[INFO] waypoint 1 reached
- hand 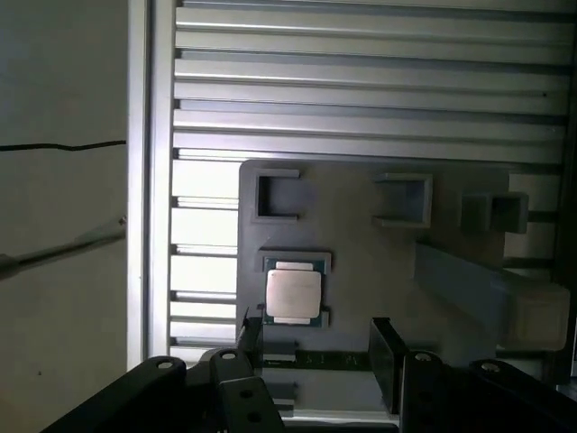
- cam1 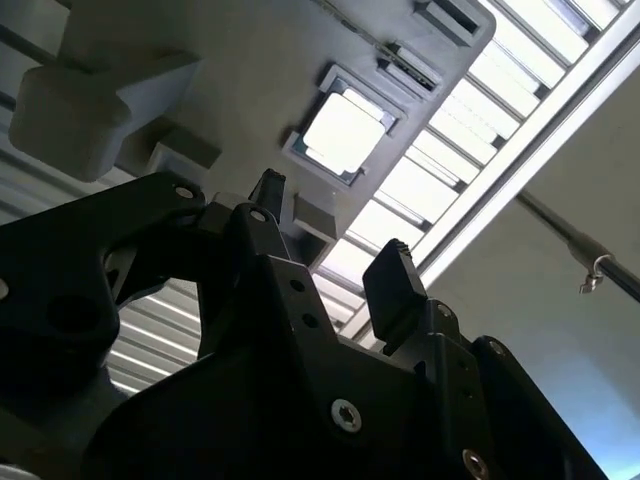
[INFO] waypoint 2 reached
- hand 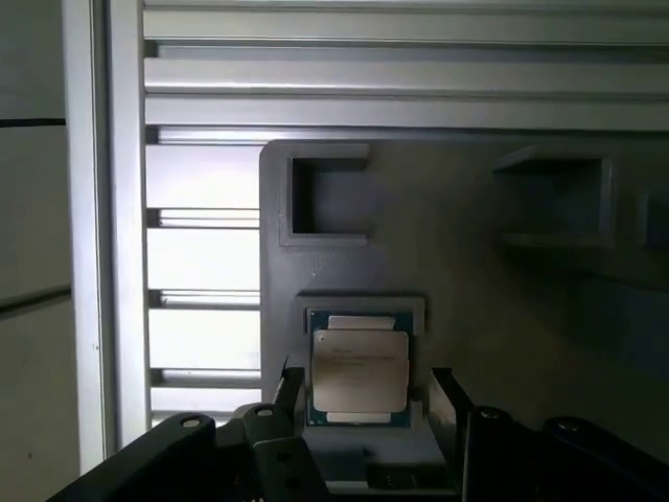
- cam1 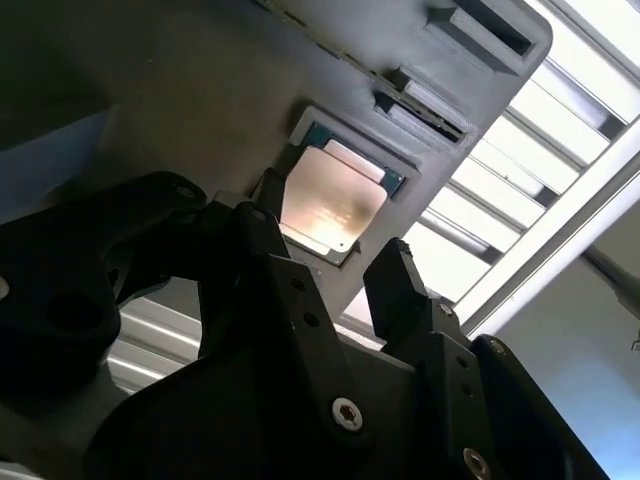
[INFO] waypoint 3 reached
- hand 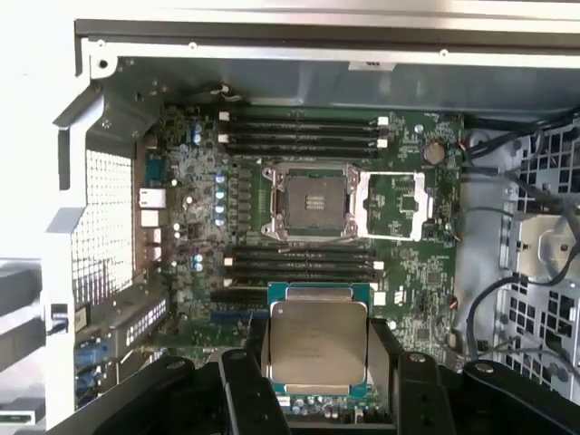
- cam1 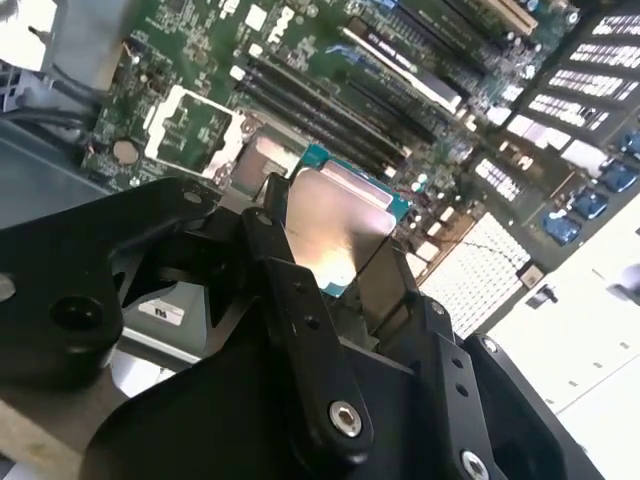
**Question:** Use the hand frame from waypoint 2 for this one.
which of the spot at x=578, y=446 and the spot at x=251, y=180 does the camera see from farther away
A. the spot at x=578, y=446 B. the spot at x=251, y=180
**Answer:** B. the spot at x=251, y=180

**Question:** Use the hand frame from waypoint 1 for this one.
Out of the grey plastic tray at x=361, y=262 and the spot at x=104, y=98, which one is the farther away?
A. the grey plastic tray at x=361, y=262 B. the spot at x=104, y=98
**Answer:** B. the spot at x=104, y=98

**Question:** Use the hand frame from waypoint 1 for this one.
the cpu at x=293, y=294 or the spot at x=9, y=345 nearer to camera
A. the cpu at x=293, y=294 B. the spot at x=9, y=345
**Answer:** A. the cpu at x=293, y=294

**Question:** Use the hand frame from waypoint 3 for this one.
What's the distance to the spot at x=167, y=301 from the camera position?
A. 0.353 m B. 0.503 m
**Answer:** A. 0.353 m

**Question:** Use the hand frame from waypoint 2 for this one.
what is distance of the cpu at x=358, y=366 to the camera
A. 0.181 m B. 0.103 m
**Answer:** A. 0.181 m

